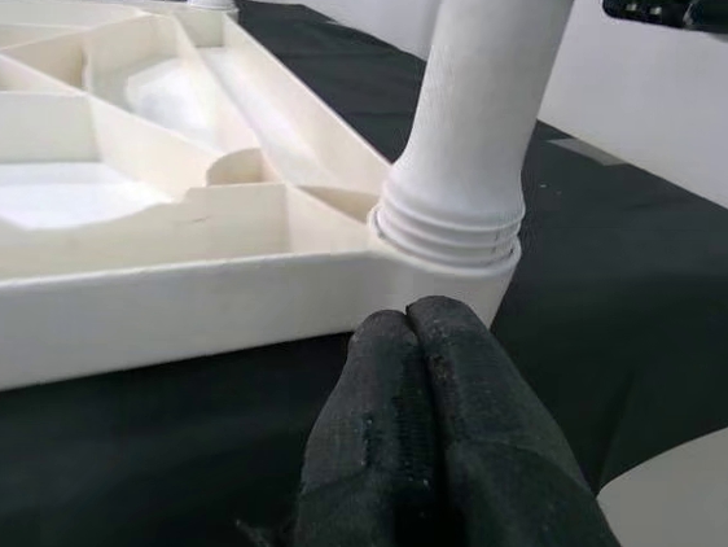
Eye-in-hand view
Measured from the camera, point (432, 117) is 154 mm away.
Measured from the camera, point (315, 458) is 64 mm away.
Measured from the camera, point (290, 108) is 323 mm away.
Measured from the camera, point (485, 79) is 142 mm away.
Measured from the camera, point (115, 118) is 239 mm away.
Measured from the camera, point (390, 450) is 60 mm away.
